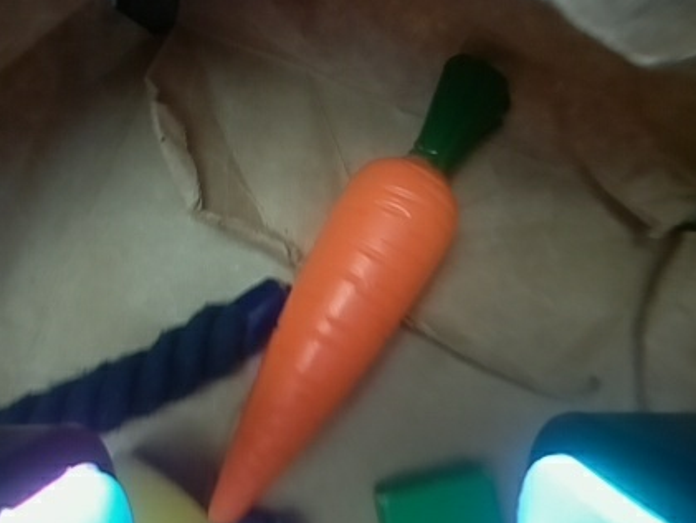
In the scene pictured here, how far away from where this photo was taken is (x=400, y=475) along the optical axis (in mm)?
143

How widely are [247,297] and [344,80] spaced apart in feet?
0.214

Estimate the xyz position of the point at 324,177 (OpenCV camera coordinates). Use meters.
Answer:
(-0.006, -0.023, 0.149)

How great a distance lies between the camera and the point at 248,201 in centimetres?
14.5

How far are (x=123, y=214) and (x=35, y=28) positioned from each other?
0.060 meters

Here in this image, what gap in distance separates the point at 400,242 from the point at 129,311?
0.245 ft

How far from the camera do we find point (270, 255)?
0.480 feet

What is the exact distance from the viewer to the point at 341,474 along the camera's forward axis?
14.2 cm

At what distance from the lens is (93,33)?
5.71 inches

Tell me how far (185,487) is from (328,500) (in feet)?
0.124

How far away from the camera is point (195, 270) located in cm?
14.5

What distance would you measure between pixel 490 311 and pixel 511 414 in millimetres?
28

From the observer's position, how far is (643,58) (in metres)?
0.064

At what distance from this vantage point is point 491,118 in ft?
0.486

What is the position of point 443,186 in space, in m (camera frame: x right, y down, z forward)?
(0.023, -0.018, 0.133)

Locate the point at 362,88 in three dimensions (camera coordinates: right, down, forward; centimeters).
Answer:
(0.4, -4.8, 15.1)

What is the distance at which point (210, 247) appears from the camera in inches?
5.76
